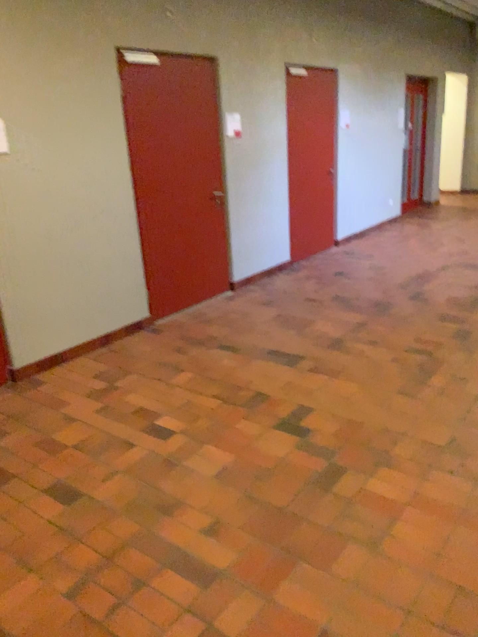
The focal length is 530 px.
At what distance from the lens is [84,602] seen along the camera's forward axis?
184 cm

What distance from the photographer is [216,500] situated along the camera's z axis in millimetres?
2346

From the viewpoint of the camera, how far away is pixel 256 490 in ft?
7.86

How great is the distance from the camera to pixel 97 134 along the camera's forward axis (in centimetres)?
389

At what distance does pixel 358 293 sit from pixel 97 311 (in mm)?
2321

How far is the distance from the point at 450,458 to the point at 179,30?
12.5 ft

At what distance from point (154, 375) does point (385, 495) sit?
1.85 meters

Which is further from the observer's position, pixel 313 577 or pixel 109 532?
pixel 109 532

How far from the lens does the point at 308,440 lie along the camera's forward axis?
2.75m

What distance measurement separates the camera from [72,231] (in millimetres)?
3838

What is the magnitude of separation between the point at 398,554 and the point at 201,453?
3.58 feet

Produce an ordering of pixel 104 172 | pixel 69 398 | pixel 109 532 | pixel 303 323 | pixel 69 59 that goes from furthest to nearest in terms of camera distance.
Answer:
pixel 303 323, pixel 104 172, pixel 69 59, pixel 69 398, pixel 109 532

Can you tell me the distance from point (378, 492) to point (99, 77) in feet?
10.9

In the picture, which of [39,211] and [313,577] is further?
[39,211]

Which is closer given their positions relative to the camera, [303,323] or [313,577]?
[313,577]

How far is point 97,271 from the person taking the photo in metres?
4.07

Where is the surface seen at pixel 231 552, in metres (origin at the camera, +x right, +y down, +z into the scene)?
(-0.02, 0.93, 2.05)

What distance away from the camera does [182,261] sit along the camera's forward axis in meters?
4.84

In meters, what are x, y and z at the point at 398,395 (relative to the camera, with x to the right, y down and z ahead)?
(0.95, 0.50, 3.15)

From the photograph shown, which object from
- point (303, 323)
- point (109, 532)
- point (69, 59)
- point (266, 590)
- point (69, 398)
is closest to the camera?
point (266, 590)

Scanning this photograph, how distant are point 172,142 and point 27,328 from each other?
2.01 m

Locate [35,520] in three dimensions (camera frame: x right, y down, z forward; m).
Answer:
(-0.88, 0.90, 2.29)

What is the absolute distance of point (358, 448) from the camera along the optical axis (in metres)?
2.65
